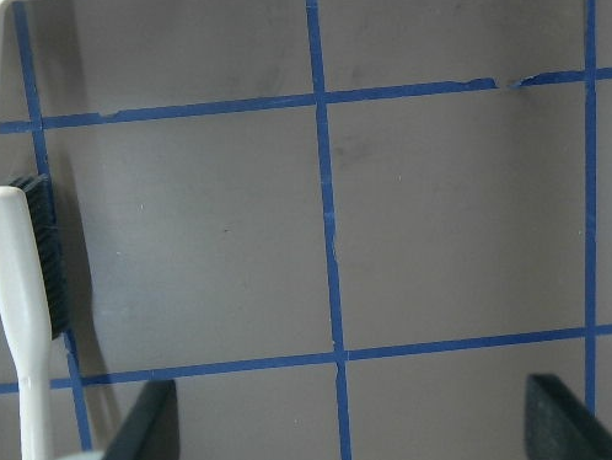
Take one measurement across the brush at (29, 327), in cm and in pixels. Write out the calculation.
Physical size: about 5.4 cm
Opposite edges: (5, 331), (68, 321)
Size in pixels = sqrt((68 - 5)^2 + (331 - 321)^2) = 64 px
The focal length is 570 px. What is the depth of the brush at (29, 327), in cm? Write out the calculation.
Distance = focal length * physical size / size in pixels = 570 * 5.4 / 64 = 48.1 cm
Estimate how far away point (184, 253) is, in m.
0.510
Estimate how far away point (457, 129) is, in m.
0.502
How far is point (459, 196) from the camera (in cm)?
51.1
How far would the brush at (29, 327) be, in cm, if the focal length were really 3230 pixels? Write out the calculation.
Distance = focal length * physical size / size in pixels = 3230 * 5.4 / 64 = 272.5 cm
